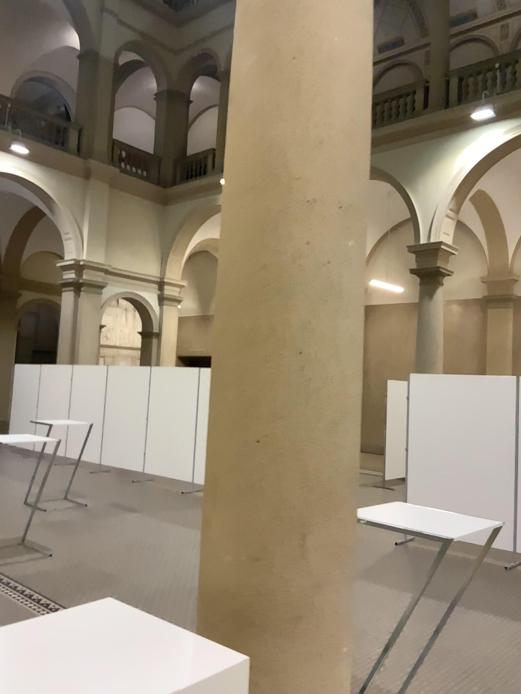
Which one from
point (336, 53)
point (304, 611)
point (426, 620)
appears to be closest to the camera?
point (304, 611)

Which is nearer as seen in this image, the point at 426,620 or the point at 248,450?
the point at 248,450

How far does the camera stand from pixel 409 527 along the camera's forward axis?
9.19 feet

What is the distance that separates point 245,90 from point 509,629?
4.21 m

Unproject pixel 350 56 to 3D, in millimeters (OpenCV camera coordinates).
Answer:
(303, -983, 2032)

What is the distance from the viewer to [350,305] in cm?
201

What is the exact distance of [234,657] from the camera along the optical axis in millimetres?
1570

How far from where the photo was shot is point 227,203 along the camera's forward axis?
207 cm

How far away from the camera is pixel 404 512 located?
9.62ft

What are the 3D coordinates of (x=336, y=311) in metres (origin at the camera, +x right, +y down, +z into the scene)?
(0.24, -0.12, 1.96)

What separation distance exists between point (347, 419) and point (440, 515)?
4.09 ft

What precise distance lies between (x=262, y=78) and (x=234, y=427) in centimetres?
116

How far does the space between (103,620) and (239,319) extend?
958mm

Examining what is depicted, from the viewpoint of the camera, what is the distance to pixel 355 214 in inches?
80.5

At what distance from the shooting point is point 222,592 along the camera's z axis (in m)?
1.91

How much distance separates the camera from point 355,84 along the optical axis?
6.73ft

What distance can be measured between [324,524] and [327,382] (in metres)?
0.44

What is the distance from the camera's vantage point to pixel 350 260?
2.02m

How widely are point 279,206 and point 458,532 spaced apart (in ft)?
5.89

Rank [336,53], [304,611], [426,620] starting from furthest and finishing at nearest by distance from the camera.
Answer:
[426,620], [336,53], [304,611]

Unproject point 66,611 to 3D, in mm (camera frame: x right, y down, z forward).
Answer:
(-551, 753, 1745)
